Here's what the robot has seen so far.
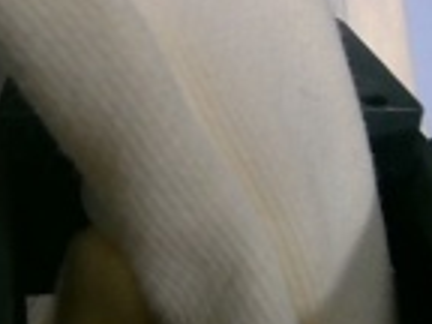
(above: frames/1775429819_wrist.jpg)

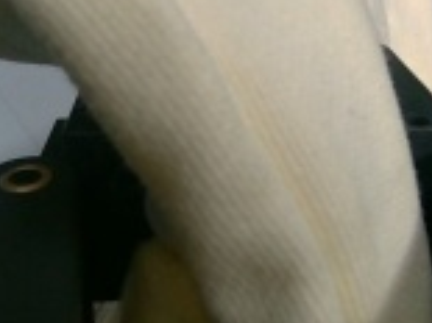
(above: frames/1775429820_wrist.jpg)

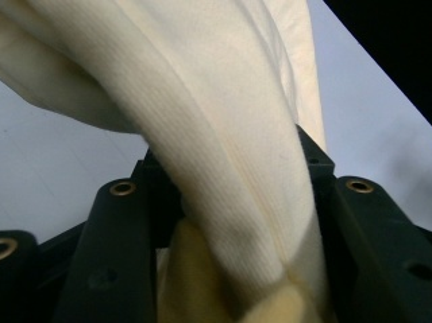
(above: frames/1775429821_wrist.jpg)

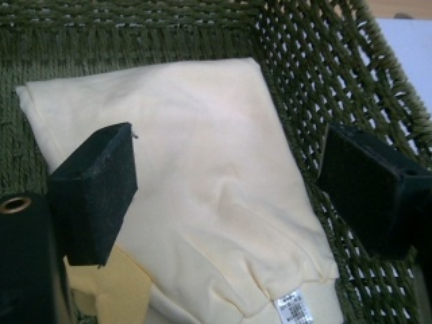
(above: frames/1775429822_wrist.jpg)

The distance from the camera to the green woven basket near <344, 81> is 20 centimetres.
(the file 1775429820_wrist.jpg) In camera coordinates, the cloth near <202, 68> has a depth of 6 centimetres.
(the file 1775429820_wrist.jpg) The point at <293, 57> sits 7 centimetres from the camera.
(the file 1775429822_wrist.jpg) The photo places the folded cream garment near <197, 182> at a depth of 19 centimetres.
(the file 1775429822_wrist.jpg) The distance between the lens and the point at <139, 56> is 26 centimetres.
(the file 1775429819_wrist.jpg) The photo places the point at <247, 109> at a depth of 7 centimetres.
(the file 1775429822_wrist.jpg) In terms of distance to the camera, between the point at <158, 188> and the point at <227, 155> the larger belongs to the point at <227, 155>.
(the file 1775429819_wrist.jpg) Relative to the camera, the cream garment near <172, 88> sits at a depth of 6 centimetres.
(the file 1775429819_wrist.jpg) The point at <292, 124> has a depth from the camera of 7 centimetres.
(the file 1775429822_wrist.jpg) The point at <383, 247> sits 8 centimetres from the camera.
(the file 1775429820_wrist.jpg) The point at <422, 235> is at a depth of 8 centimetres.
